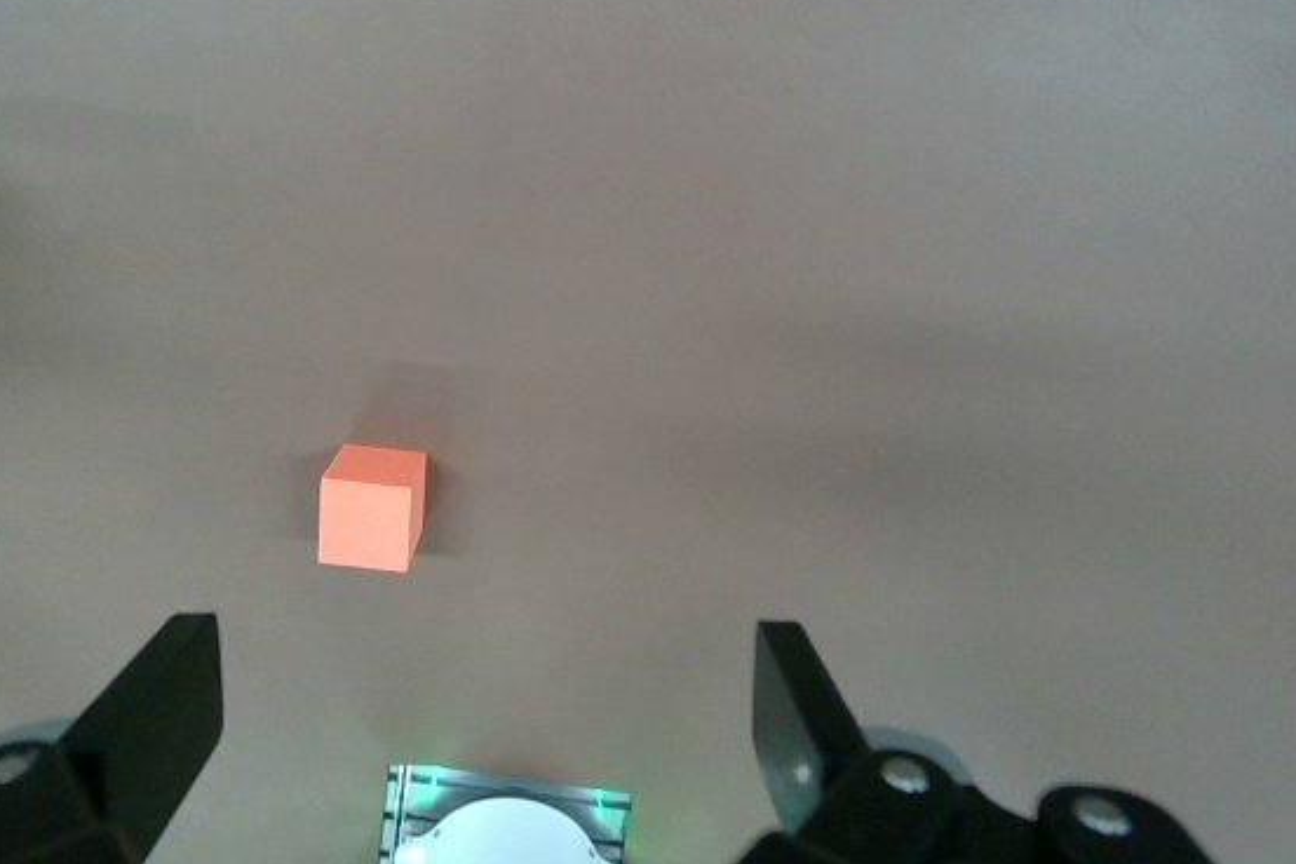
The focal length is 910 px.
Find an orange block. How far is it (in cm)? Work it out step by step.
Pixel: (369, 484)
Edges: (364, 566), (377, 449)
Span in pixels = sqrt((377 - 364)^2 + (566 - 449)^2) = 118 px
Real span ≈ 7.9 cm
Distance from the camera = focal length * real span / span in pixels = 910 * 7.9 / 118 = 60.9 cm
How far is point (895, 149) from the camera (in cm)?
58.3
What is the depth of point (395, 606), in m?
0.679
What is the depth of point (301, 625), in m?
0.686
